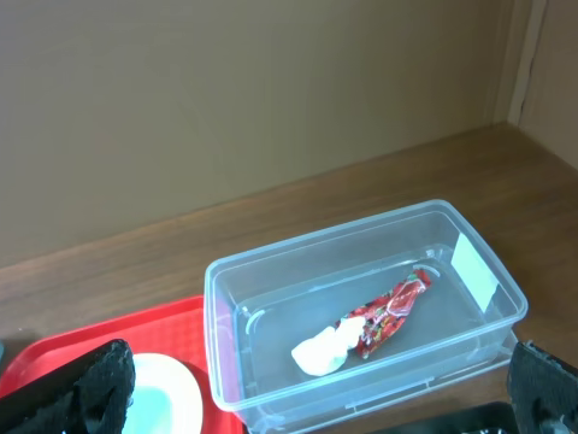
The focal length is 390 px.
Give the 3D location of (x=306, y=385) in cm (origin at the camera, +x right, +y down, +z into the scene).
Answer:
(1.6, 15.1, 35.0)

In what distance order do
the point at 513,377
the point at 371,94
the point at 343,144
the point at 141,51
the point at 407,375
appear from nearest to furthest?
1. the point at 513,377
2. the point at 407,375
3. the point at 141,51
4. the point at 371,94
5. the point at 343,144

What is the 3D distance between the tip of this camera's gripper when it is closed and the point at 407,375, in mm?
344

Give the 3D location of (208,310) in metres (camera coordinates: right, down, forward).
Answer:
(-0.085, 0.100, 0.428)

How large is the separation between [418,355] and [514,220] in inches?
13.15

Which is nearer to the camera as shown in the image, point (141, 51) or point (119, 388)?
point (119, 388)

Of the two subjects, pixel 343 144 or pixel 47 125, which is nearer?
pixel 47 125

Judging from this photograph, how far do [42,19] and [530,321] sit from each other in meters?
0.701

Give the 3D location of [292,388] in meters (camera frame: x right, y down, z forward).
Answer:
(0.003, 0.153, 0.349)

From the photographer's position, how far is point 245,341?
502mm

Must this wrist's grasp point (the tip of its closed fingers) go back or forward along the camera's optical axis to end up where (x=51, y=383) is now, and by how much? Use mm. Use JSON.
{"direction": "back", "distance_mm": 22}

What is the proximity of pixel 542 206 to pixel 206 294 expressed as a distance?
51.5 cm

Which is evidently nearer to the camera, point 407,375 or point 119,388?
point 119,388

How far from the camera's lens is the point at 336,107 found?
2.176ft

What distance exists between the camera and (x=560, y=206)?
570mm

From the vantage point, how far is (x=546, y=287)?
1.568 feet

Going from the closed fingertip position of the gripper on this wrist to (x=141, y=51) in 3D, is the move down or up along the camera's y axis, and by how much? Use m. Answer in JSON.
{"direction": "up", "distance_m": 0.260}

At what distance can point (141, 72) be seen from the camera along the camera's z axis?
56.3cm

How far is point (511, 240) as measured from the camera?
543 mm

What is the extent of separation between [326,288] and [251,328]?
11.4 cm

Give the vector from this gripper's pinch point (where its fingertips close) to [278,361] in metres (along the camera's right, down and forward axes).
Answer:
(-0.019, 0.140, 0.381)

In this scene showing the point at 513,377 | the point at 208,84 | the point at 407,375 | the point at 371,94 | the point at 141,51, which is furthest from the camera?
the point at 371,94

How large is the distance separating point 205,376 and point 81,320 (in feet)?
0.760

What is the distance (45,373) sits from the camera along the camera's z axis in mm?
530

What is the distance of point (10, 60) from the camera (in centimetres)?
52.1

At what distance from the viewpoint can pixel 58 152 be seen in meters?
0.608

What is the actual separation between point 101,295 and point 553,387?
0.644m
